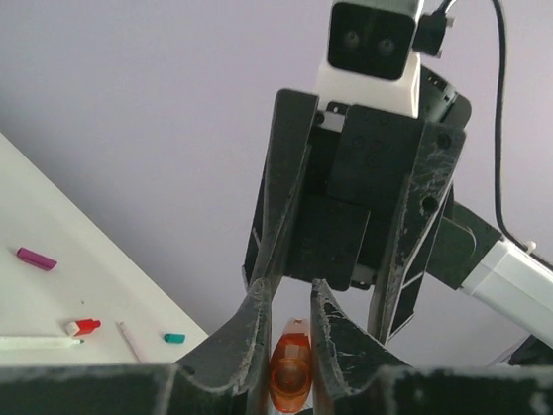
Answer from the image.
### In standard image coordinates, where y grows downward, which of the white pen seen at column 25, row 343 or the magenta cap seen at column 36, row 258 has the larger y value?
the white pen

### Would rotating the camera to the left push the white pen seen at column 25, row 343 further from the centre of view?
no

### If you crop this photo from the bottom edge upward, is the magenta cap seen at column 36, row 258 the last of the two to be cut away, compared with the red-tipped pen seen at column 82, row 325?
yes

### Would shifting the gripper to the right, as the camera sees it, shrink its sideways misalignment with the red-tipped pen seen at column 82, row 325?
no

